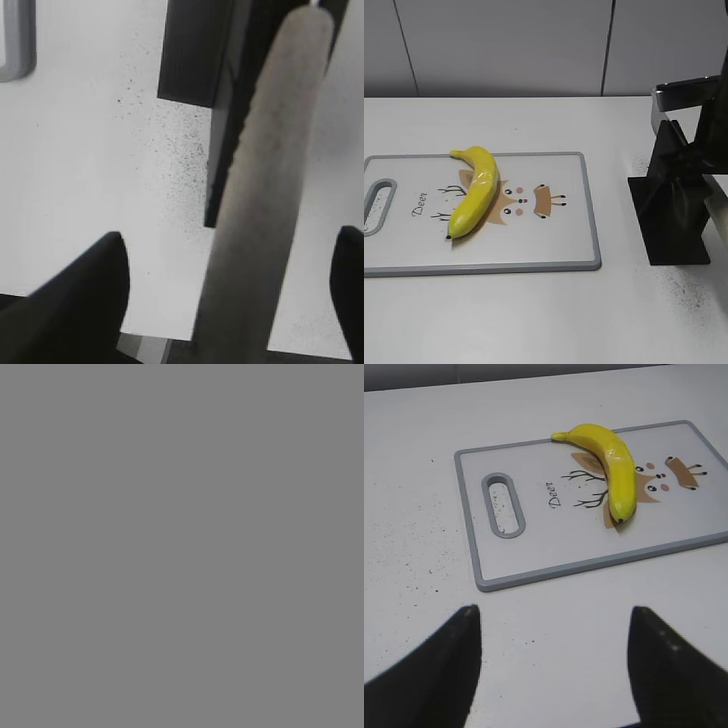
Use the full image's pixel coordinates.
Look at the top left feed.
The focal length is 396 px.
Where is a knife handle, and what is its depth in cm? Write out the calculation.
Pixel: (267, 194)
Endpoints: (224, 190), (299, 207)
Apparent size = √((299 - 224)² + (207 - 190)²) = 77 px
Real size ≈ 1.7 cm
Depth = focal length × real size / apparent size = 396 × 1.7 / 77 = 8.7 cm
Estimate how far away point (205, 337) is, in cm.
9.1
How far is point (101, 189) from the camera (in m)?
0.237
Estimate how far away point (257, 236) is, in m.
0.084
